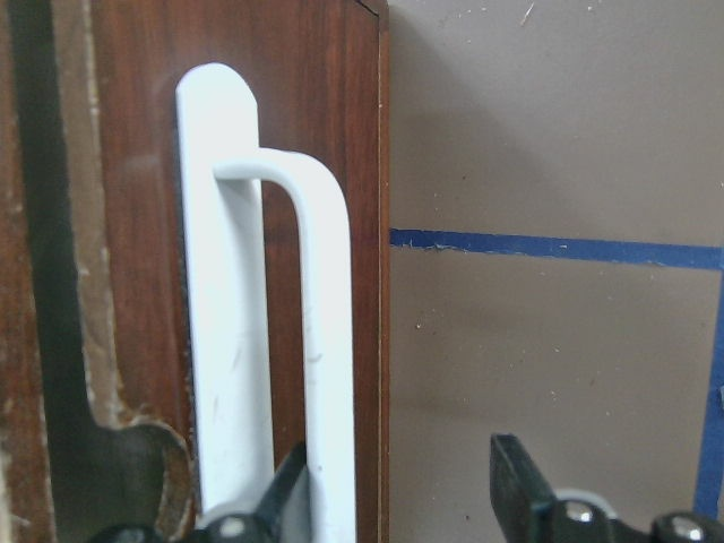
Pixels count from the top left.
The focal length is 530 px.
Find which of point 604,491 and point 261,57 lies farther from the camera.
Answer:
point 604,491
